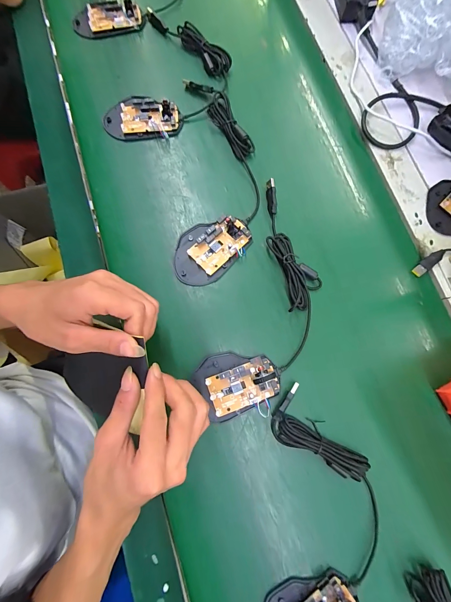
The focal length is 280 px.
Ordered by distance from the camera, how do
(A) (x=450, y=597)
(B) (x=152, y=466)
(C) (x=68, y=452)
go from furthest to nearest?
(C) (x=68, y=452) > (A) (x=450, y=597) > (B) (x=152, y=466)

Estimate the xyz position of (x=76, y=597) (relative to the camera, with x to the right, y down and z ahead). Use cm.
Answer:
(-12.4, 24.6, 22.9)

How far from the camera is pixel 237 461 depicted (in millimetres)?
305

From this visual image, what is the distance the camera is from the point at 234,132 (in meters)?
0.380

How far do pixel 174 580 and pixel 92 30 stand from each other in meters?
0.758

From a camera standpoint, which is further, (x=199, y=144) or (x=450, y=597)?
(x=199, y=144)

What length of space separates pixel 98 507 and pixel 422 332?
0.400 m

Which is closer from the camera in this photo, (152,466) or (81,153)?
(152,466)

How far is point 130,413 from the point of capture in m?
0.236

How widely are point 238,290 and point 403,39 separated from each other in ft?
1.406

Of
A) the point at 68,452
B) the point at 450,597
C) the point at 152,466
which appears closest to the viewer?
the point at 152,466

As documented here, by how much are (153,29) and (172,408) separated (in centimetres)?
56.9

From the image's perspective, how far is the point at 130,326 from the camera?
0.790ft

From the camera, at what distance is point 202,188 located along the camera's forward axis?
1.261 feet

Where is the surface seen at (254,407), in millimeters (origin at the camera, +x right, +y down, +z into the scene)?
(33, 123, 318)

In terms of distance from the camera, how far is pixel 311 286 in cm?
35.2

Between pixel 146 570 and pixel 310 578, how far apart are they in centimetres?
16.8

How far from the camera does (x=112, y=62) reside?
475 millimetres

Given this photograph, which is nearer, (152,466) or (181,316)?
(152,466)

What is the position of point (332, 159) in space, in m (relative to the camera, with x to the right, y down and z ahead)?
(0.154, -0.202, 0.395)

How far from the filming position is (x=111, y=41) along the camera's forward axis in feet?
1.486

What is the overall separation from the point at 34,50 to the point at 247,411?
0.623 meters

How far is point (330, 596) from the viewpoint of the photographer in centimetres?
27.2
